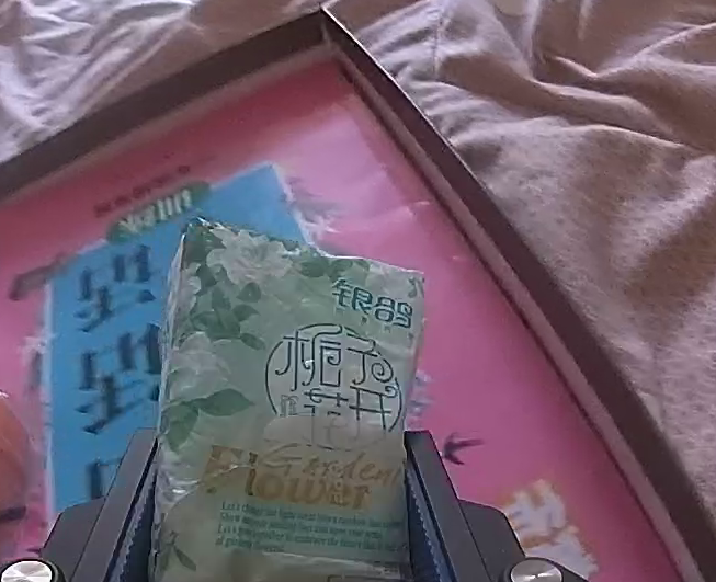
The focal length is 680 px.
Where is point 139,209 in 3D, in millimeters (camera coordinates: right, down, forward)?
(-98, -37, 294)

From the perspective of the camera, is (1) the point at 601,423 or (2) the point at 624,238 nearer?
(1) the point at 601,423

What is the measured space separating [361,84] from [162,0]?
0.288 meters

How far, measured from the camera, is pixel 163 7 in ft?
1.585

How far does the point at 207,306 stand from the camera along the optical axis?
0.381ft

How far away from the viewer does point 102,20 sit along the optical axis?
513mm

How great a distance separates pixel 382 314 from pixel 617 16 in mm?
235

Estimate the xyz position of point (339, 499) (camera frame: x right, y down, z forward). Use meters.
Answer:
(-0.003, 0.033, 0.103)

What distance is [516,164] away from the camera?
220mm

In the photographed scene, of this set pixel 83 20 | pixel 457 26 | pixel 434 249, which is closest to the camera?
pixel 434 249

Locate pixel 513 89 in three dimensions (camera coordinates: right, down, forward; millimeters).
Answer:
(63, -80, 258)

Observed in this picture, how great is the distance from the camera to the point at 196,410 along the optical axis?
0.338ft

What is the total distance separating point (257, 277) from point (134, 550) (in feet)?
0.180

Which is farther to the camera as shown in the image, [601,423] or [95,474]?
[95,474]

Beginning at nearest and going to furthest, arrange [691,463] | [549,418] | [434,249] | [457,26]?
[691,463]
[549,418]
[434,249]
[457,26]

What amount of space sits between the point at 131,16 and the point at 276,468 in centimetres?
49.1

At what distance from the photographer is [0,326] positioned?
0.270 metres

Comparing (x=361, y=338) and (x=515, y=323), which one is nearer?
(x=361, y=338)

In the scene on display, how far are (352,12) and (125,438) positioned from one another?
0.862 ft

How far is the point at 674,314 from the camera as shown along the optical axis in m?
0.183

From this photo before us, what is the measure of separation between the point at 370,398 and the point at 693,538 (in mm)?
77

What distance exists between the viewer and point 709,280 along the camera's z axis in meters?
0.185

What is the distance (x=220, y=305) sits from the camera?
0.383ft
